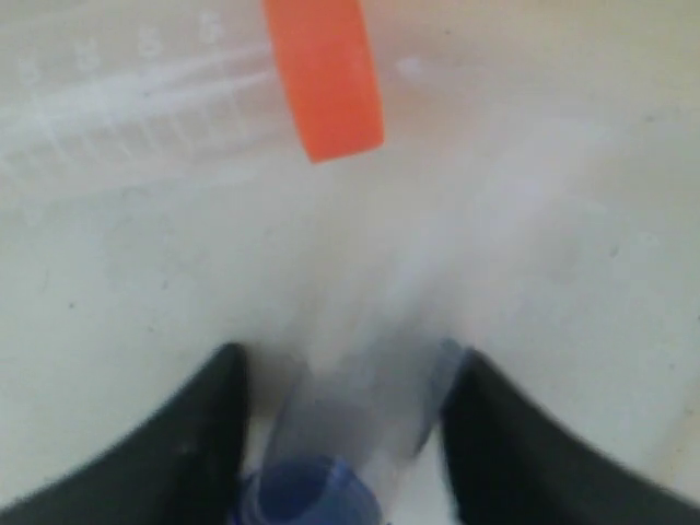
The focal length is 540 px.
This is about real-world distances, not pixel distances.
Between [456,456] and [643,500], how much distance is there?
48 mm

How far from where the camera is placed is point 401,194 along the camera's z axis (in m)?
0.108

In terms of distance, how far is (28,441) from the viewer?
130 mm

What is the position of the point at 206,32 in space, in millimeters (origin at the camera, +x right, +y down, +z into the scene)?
(-25, -37, 96)

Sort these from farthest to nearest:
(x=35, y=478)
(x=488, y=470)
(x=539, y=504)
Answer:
1. (x=35, y=478)
2. (x=488, y=470)
3. (x=539, y=504)

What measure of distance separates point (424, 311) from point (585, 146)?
0.046 metres

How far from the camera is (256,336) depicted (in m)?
0.120

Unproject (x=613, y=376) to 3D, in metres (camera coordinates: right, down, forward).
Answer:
(0.061, 0.031, 0.125)

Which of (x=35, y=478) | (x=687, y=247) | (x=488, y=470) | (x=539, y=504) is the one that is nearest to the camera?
(x=539, y=504)

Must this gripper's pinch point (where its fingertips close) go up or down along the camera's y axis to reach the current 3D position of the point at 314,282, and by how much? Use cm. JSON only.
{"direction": "up", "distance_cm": 2.3}

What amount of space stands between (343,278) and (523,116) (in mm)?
48

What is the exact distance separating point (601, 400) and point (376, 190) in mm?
74

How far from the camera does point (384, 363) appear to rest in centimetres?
12.3

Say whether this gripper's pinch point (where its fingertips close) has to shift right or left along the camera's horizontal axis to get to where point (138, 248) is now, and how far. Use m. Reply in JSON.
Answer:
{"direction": "left", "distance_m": 0.043}

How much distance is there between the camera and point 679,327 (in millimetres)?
120

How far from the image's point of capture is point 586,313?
119mm

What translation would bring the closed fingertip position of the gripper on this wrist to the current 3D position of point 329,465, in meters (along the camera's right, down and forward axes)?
(-0.004, 0.022, 0.009)

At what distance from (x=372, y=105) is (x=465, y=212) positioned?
3.9 cm

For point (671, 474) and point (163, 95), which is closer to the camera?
point (163, 95)

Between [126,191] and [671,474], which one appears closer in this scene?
[126,191]

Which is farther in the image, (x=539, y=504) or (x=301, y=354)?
(x=301, y=354)

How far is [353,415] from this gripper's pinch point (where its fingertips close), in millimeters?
12

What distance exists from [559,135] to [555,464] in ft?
0.198

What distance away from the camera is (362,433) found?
0.129m

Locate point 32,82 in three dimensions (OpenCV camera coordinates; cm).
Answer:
(-5.8, -2.9, 9.9)

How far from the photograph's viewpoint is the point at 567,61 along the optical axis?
9.8cm

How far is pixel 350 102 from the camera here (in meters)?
0.079
